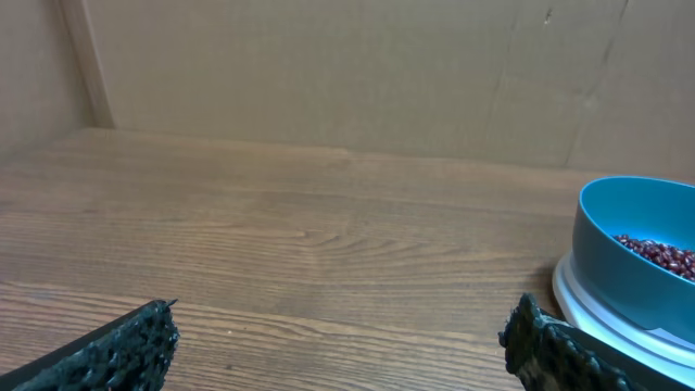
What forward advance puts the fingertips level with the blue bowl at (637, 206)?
about 227 mm

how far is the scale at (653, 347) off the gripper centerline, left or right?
221 mm right

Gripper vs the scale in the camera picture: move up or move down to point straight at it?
down

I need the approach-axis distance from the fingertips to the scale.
about 109 mm

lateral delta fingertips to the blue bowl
278 mm right

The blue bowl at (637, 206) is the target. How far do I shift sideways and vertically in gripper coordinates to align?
278 mm right, 85 mm down

